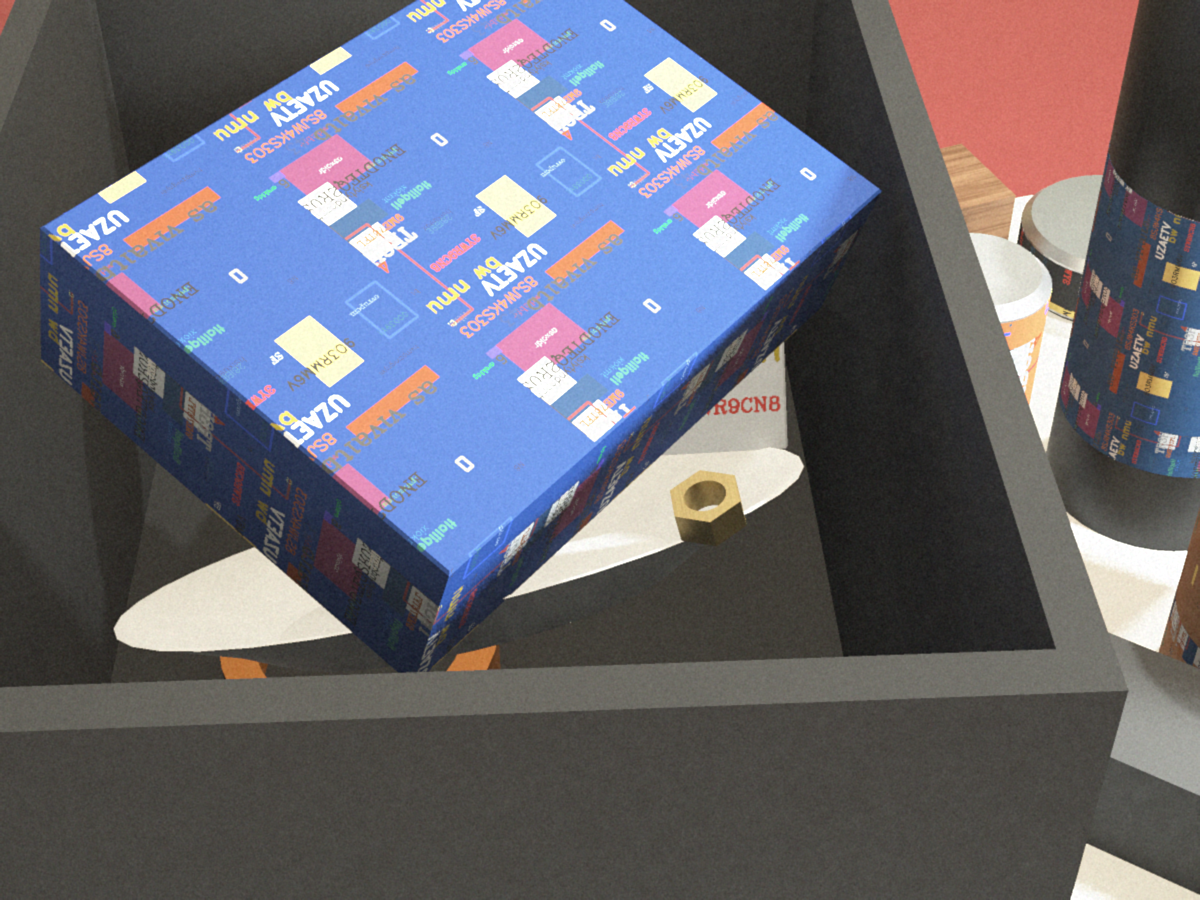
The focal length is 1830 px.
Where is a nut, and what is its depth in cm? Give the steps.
Location: (705, 495)
Edges: (674, 515), (740, 500)
Apparent size = sqrt((740 - 674)^2 + (515 - 500)^2) = 68 px
Real size: about 1.9 cm
Distance = focal length * real size / apparent size = 1830 * 1.9 / 68 = 51.1 cm
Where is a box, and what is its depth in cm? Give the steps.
Location: (445, 296)
Edges: (281, 82), (642, 471)
Apparent size = sqrt((642 - 281)^2 + (471 - 82)^2) = 531 px
Real size: about 15.1 cm
Distance = focal length * real size / apparent size = 1830 * 15.1 / 531 = 52.0 cm
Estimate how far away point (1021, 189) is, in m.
2.432
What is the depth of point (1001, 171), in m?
2.466
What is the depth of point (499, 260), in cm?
50.1
